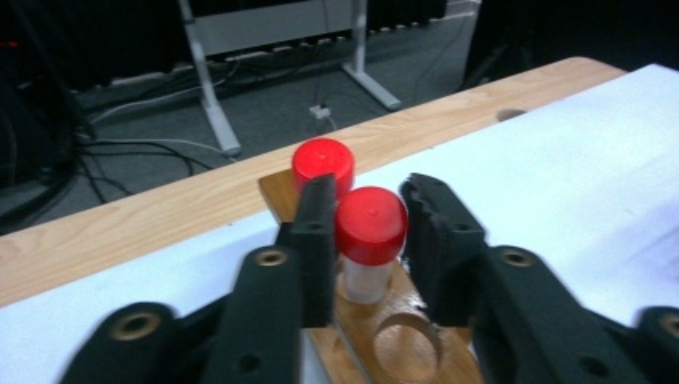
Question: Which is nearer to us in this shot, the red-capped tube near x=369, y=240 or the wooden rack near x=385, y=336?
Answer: red-capped tube

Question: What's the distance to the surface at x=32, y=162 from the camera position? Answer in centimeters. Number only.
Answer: 112.6

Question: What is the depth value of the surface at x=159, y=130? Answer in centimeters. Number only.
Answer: 146.6

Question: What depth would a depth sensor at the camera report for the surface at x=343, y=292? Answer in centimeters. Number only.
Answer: 11.0

